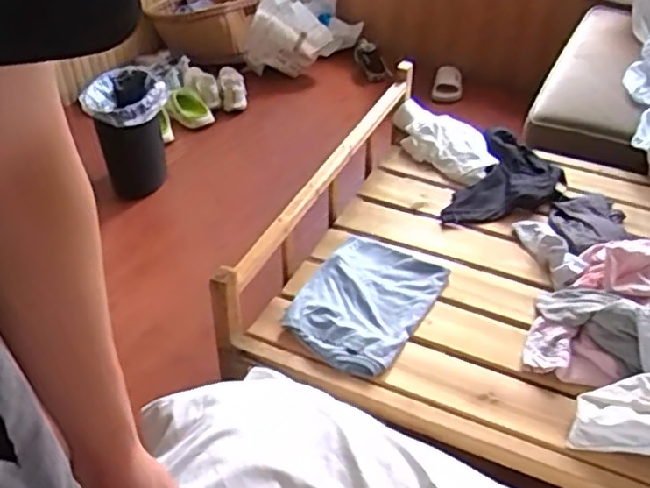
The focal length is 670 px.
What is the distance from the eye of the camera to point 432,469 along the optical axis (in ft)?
2.762

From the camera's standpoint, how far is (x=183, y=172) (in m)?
2.413

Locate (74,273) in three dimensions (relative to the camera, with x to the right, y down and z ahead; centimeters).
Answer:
(-16.4, 2.0, 44.5)

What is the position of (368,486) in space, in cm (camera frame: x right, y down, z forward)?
(5.3, 29.5, 80.0)

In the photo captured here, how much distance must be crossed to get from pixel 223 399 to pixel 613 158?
1.427 meters

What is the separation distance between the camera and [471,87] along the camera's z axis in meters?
2.752

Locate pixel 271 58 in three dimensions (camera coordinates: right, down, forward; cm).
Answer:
(-22.5, -77.7, 286.6)

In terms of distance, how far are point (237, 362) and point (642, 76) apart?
153.6 centimetres

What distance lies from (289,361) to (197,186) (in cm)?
126.2

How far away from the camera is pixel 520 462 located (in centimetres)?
110.4

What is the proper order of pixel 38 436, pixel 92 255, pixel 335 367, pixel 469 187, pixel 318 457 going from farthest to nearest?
pixel 469 187
pixel 335 367
pixel 318 457
pixel 38 436
pixel 92 255

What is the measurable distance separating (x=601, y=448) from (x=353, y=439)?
0.493m

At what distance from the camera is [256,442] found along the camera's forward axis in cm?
85.0

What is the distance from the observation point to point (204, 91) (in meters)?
2.671

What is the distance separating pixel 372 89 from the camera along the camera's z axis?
261.5 centimetres

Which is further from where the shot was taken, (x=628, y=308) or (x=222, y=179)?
(x=222, y=179)

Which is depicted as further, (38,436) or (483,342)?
(483,342)

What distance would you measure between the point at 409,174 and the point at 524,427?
2.566 ft

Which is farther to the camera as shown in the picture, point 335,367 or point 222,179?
point 222,179

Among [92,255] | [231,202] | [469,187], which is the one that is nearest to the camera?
[92,255]

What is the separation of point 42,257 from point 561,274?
121.1cm

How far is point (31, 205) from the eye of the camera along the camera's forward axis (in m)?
0.410

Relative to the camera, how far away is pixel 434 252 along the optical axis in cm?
155.0
